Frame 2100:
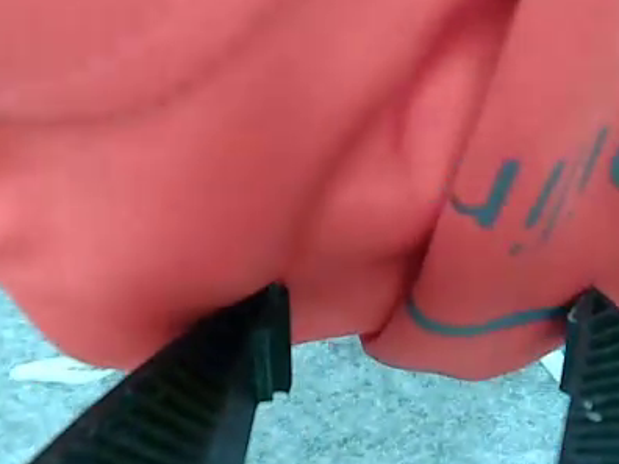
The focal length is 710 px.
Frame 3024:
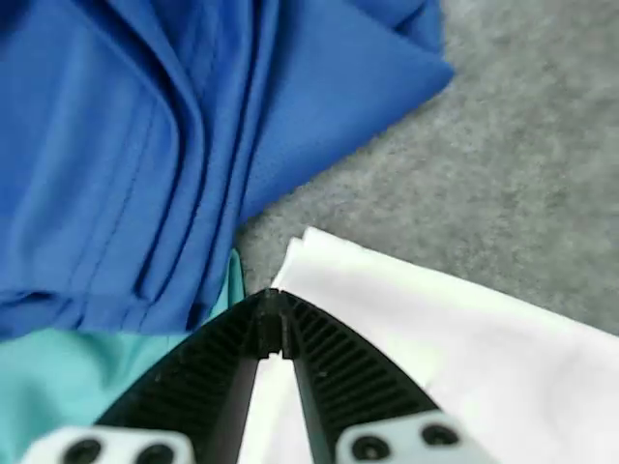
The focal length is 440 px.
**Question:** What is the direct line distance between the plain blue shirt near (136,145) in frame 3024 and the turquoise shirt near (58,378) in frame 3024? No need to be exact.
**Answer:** ~3 inches.

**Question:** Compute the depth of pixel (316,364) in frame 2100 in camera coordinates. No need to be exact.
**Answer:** ~6 inches.

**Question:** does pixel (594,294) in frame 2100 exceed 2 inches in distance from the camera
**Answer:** Yes.

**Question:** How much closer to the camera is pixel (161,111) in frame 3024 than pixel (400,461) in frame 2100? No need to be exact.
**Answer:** 3 inches.

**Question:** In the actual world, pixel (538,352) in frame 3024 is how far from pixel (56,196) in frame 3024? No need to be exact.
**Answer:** ~6 inches.

